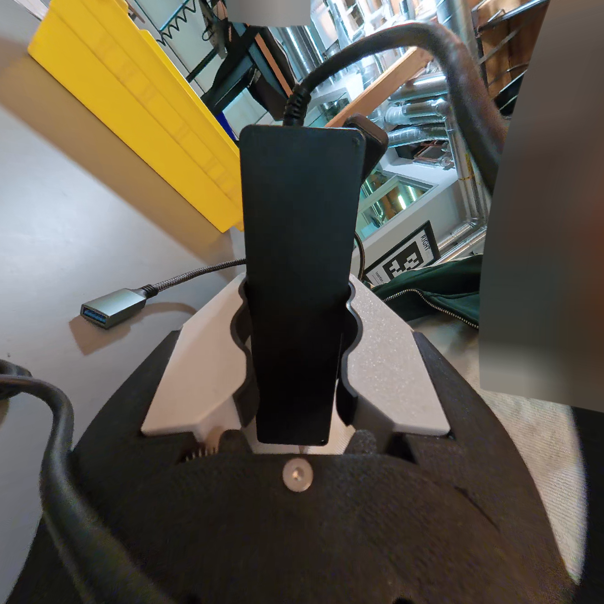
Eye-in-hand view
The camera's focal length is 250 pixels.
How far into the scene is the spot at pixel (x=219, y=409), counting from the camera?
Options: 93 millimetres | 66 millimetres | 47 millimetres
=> 66 millimetres
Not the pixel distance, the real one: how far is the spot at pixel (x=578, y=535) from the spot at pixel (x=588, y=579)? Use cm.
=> 2.0 centimetres
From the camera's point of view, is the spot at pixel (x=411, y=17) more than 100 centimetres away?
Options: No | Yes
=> Yes
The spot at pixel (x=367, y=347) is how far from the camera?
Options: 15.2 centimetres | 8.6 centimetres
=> 8.6 centimetres
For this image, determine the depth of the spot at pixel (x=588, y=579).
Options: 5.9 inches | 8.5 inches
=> 5.9 inches
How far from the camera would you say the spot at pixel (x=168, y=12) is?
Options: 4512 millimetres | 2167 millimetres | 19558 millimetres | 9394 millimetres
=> 4512 millimetres
